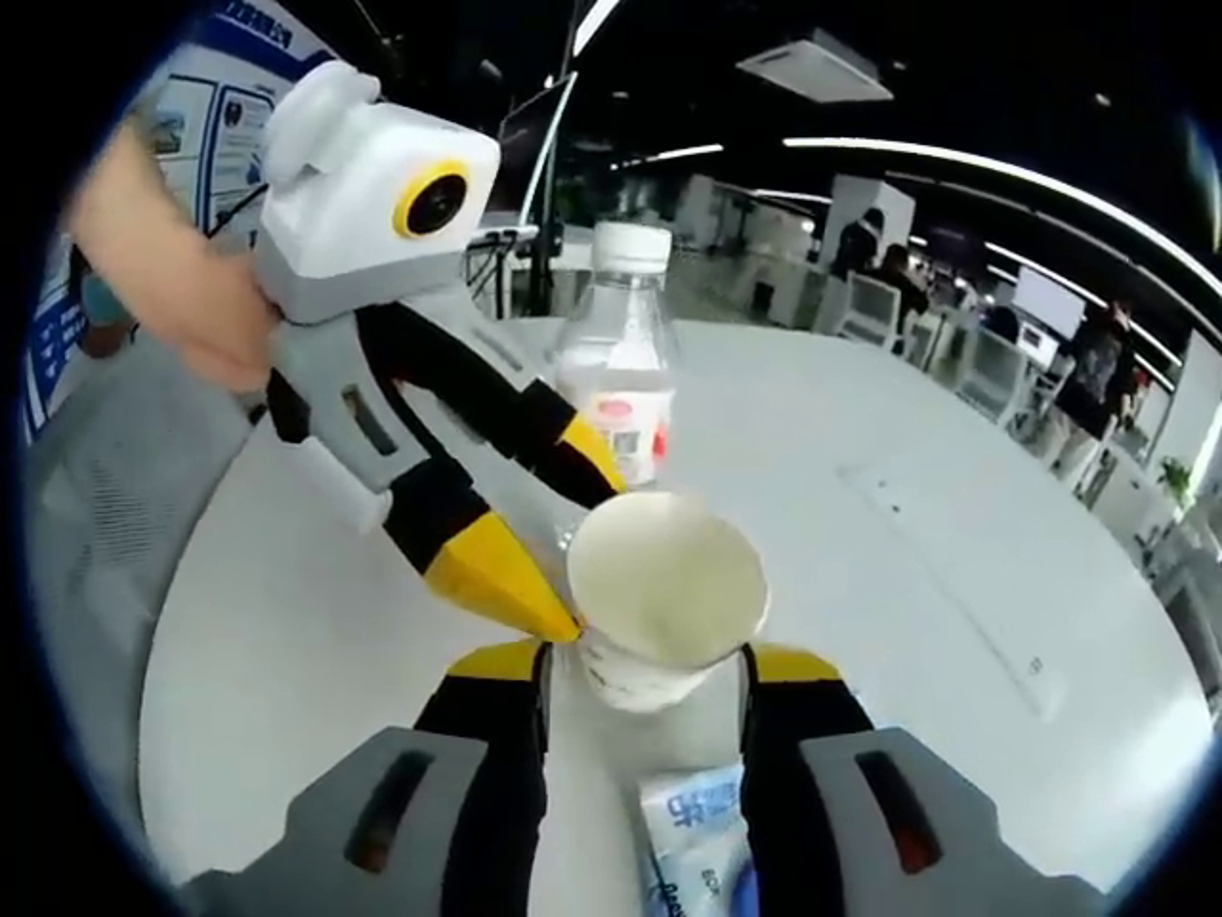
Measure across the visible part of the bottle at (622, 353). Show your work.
True size ≈ 5.5 cm
Edge pixels: (552, 350), (676, 356)
Size in pixels = √((676 - 552)² + (356 - 350)²) = 124 px
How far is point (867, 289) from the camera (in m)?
2.323
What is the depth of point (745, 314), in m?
3.904
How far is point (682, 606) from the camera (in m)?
0.118
